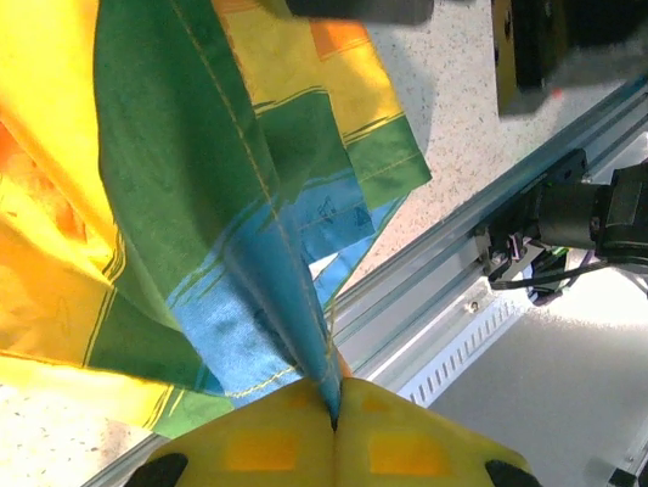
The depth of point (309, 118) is 27.7 centimeters.
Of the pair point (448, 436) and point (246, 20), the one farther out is point (246, 20).
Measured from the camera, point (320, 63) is 29.0 centimeters away.
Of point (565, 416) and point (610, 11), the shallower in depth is point (610, 11).
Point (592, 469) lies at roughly 64.4 centimeters from the camera.
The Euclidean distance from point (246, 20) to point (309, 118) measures 6.4 centimeters.
